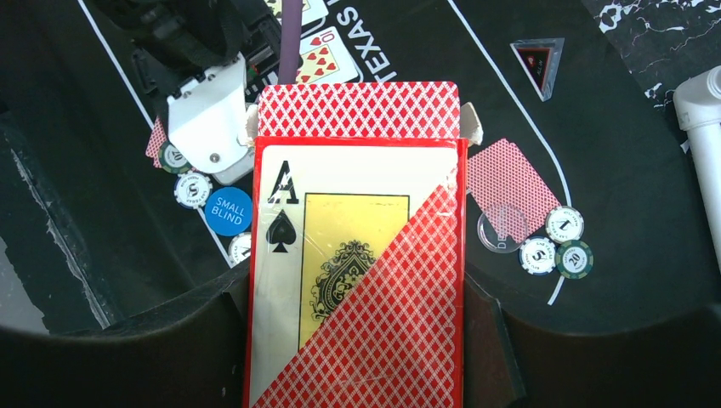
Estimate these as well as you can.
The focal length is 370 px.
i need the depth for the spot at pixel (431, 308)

roughly 10.5 cm

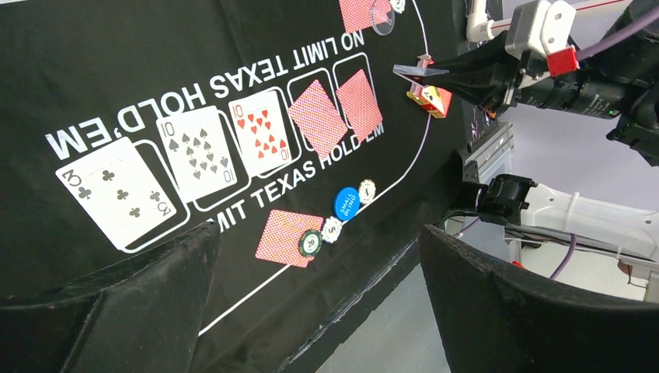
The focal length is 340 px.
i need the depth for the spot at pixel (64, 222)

roughly 28.3 cm

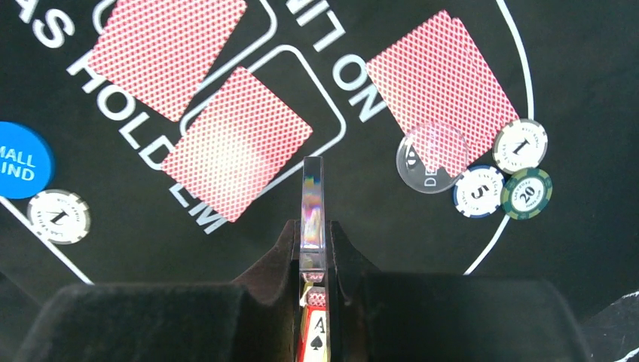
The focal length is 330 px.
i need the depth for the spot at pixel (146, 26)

roughly 19.7 cm

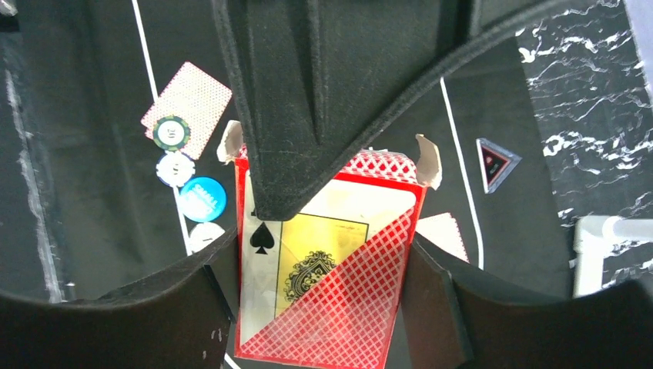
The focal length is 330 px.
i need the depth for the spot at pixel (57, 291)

roughly 34.3 cm

